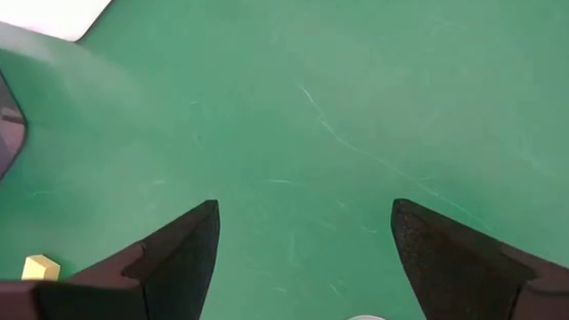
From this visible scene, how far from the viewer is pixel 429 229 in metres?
0.09

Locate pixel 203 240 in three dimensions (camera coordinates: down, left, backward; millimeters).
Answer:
(21, 21, -86)

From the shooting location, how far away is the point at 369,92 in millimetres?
207

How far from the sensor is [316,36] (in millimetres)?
224

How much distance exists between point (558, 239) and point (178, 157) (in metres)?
0.24

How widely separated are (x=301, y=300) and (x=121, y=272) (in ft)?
0.57

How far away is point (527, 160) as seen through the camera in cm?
17.2

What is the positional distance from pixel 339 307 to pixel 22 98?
393mm

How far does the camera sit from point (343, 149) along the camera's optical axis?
8.29 inches

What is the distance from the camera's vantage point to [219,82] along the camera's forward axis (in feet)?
0.83

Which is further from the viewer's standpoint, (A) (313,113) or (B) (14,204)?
(B) (14,204)

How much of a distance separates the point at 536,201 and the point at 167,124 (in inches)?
9.87

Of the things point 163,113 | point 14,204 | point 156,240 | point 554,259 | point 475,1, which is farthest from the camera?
point 14,204

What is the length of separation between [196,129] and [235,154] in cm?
4.2

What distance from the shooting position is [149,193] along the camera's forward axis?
0.27 metres

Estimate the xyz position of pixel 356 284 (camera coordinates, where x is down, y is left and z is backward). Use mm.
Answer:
(75, -43, -201)

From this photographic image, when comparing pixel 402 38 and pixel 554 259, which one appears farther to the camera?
pixel 402 38

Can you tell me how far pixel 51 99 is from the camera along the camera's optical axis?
1.095 feet

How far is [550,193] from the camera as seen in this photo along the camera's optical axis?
6.58 inches

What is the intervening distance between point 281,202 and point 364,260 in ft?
0.21

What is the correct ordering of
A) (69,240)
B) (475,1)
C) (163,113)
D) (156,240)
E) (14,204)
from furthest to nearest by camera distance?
(14,204)
(69,240)
(163,113)
(475,1)
(156,240)

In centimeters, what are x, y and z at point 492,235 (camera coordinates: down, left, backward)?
(4.0, -10.9, -17.6)

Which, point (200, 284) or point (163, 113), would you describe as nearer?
point (200, 284)
